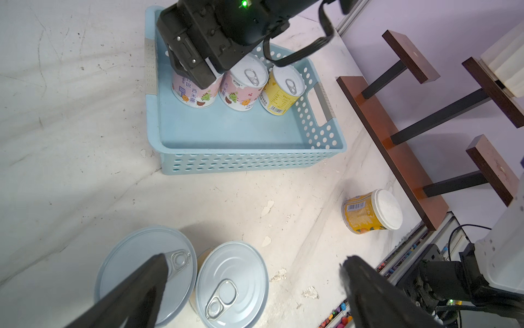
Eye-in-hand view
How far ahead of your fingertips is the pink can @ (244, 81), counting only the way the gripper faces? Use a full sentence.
The remaining forward travel before the fingers are even with the pink can @ (244, 81) is 10.2 inches.
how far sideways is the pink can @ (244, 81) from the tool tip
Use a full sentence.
In the left-right direction, the pink can @ (244, 81) is displaced from the claw by 0.8 inches left.
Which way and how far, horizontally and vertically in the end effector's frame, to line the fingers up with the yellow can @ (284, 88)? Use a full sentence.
Aligning the claw with the yellow can @ (284, 88) in the gripper's frame takes 2.0 inches right and 1.9 inches up.
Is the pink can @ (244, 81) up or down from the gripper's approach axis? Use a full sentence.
In the end effector's frame, pointing straight at the pink can @ (244, 81) requires the gripper to move up.
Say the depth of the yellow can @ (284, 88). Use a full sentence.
The yellow can @ (284, 88) is at a depth of 13.3 inches.
